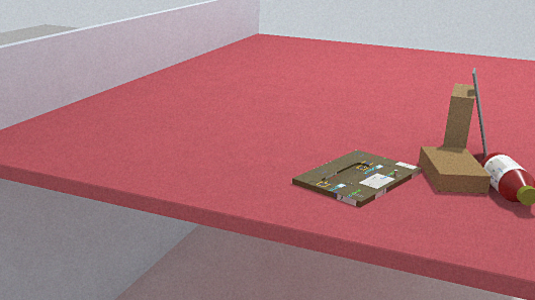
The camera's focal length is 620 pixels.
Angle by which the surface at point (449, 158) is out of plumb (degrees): 90 deg
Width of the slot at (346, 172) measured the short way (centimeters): 3.0 centimeters
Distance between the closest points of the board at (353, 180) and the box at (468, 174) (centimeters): 0.9 centimeters
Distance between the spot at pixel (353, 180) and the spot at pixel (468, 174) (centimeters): 19.7 centimeters
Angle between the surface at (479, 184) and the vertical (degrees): 0 deg
